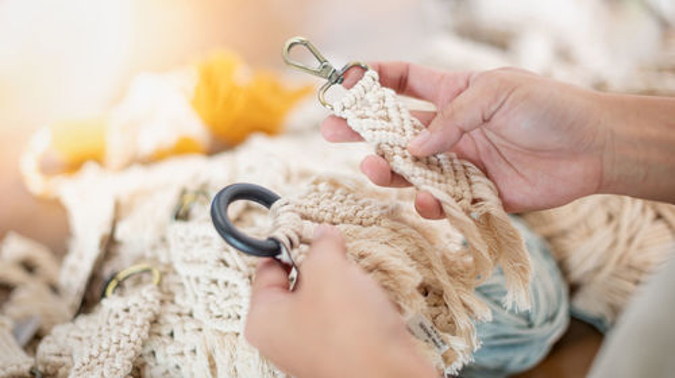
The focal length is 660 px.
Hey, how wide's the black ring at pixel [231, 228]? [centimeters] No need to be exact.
The real width of the black ring at pixel [231, 228] is roughly 4cm.

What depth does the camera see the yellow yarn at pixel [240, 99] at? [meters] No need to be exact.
The camera sees the yellow yarn at pixel [240, 99] at a depth of 0.59m.

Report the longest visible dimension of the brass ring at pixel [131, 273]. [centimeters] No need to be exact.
Taking its longest dimension, the brass ring at pixel [131, 273] measures about 3cm.

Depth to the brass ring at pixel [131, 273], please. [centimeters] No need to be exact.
The range from the camera to the brass ring at pixel [131, 273] is 42cm.

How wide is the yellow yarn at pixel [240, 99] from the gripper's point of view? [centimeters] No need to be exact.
To fit around the yellow yarn at pixel [240, 99], the fingers should spread 8cm.

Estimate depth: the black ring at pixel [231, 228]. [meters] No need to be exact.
The black ring at pixel [231, 228] is at a depth of 0.34m.

